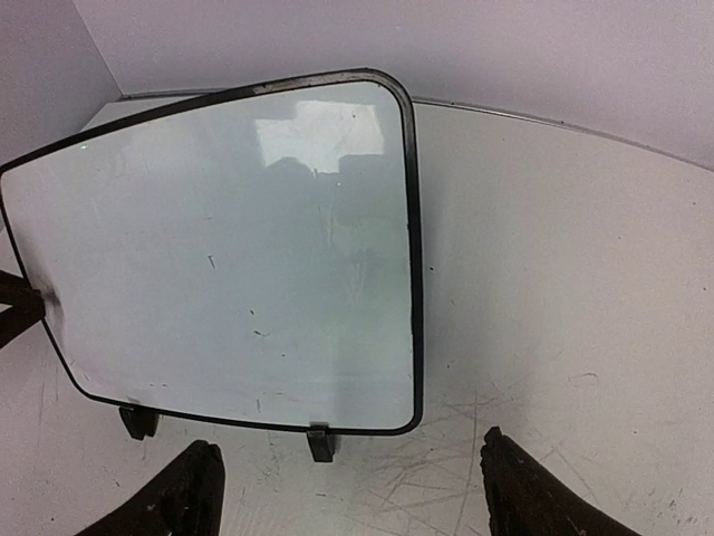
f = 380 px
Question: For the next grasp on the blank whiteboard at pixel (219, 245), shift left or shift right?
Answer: Left

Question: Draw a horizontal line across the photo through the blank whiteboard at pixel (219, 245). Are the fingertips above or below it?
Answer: Below

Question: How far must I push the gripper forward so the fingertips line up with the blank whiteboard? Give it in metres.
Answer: 0.117m

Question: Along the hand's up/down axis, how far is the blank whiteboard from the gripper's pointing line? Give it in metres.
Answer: Up 0.013m

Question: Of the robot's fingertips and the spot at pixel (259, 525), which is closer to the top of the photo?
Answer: The robot's fingertips

